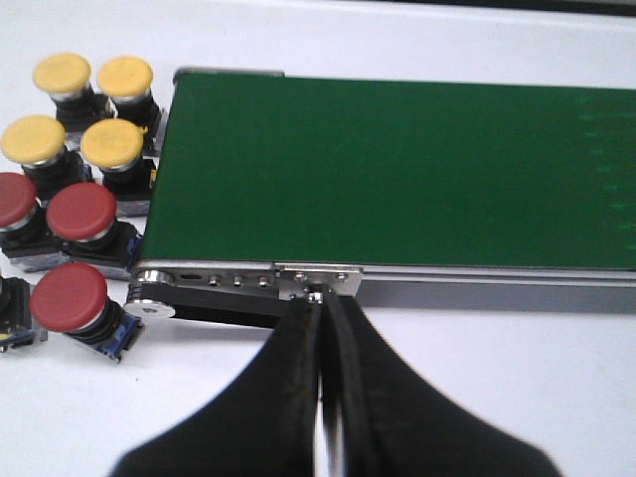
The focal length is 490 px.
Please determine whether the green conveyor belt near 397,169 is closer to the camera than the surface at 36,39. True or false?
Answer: True.
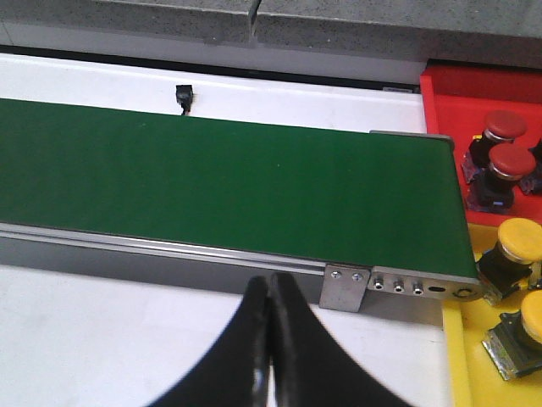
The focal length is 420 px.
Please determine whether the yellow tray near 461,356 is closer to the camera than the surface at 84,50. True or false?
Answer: True.
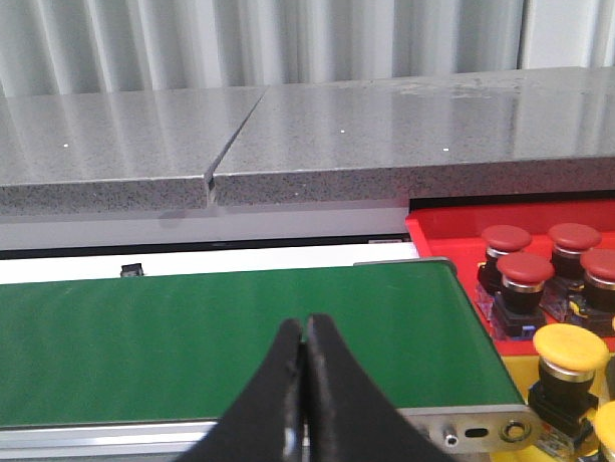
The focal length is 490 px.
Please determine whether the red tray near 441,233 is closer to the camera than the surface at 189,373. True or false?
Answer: False.
